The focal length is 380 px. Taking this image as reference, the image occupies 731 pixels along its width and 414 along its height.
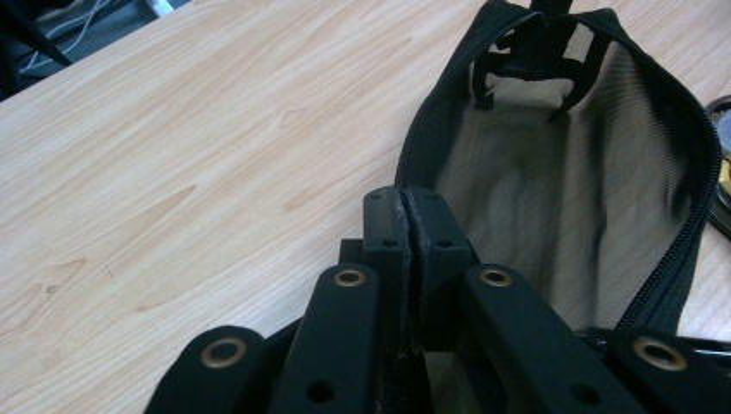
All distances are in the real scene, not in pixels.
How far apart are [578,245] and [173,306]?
7.93 inches

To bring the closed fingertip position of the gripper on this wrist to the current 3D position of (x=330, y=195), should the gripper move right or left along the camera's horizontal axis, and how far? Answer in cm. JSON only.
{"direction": "left", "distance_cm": 2.9}

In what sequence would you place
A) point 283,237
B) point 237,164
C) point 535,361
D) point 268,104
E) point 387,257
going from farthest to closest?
point 268,104 → point 237,164 → point 283,237 → point 387,257 → point 535,361

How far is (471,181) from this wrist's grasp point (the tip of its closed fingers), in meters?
0.10

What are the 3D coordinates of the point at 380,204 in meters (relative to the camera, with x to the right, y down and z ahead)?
(0.004, -0.001, 0.107)

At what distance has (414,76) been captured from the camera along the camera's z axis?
0.802ft

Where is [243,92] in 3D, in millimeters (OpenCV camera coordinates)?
(-86, -81, 263)

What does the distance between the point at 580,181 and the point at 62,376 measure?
0.896 feet

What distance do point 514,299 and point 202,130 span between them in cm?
23.8

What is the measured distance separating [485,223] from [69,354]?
21.7 centimetres

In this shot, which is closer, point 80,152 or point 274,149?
point 274,149

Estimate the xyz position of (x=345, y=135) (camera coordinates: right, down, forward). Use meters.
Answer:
(-0.012, -0.044, 0.228)

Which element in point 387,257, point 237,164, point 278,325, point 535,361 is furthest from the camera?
point 237,164

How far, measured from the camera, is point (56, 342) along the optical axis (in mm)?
190

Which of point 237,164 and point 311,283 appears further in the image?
point 237,164

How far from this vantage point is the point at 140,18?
4.951ft

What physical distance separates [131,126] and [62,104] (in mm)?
79

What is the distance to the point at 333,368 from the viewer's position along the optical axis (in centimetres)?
5.3

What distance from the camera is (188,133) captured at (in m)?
0.25

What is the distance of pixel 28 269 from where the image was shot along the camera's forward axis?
0.22m

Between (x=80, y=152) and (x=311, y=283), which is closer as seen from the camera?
(x=311, y=283)

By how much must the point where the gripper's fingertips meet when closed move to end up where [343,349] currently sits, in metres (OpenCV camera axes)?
(-0.013, 0.014, -0.057)

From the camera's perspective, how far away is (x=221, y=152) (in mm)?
238

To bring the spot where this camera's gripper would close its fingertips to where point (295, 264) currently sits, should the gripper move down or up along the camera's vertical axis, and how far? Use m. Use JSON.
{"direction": "down", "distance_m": 0.022}

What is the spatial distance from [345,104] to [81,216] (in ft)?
0.59

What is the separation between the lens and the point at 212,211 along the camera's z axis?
0.22 m

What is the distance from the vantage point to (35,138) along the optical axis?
27.4cm
